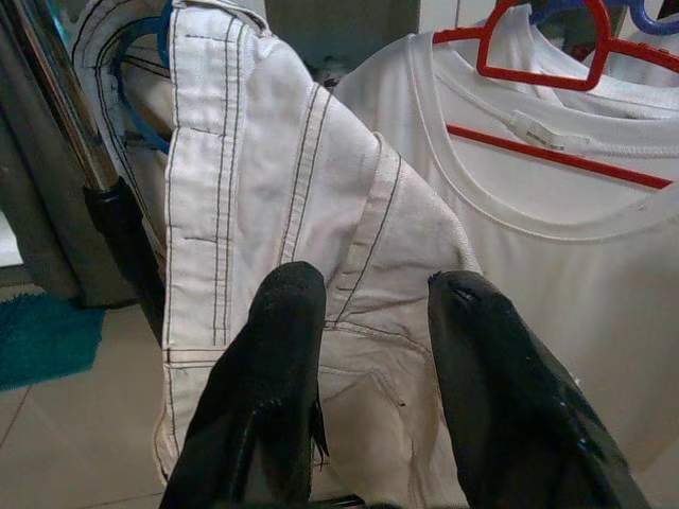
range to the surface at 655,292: 0.282 m
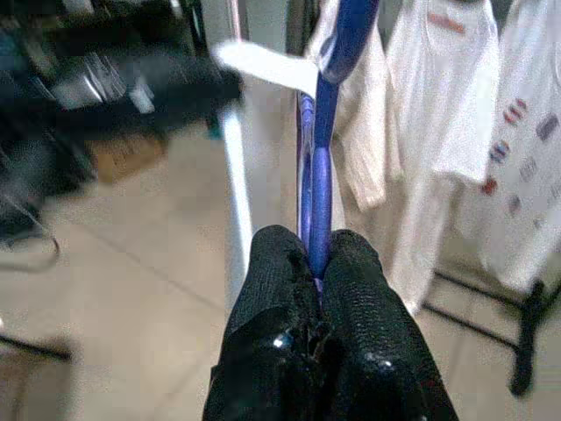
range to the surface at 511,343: 0.887 m
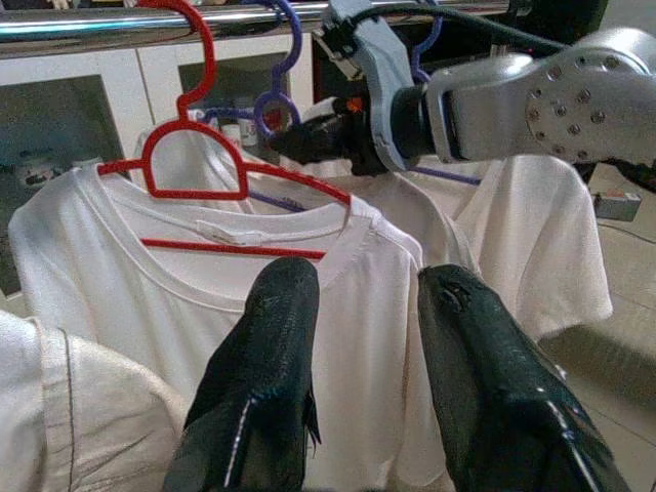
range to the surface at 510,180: 0.457 m
